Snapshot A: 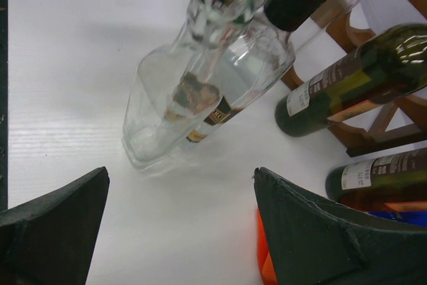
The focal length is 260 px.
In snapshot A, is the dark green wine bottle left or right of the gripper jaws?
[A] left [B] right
[B] right

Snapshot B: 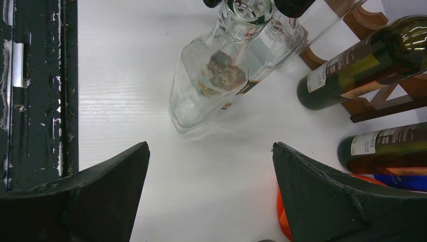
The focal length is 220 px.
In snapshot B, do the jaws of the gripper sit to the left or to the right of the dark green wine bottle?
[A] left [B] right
[A] left

